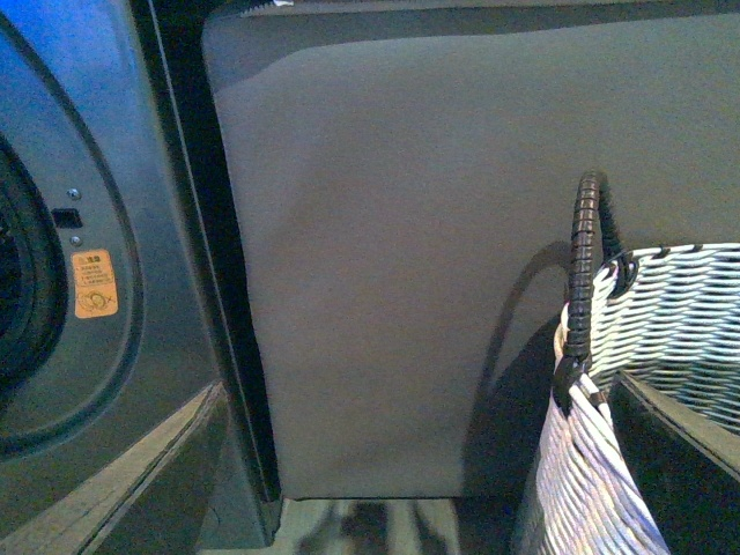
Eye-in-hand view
gap fingertips the woven basket at (682, 312) ... 40.1 cm
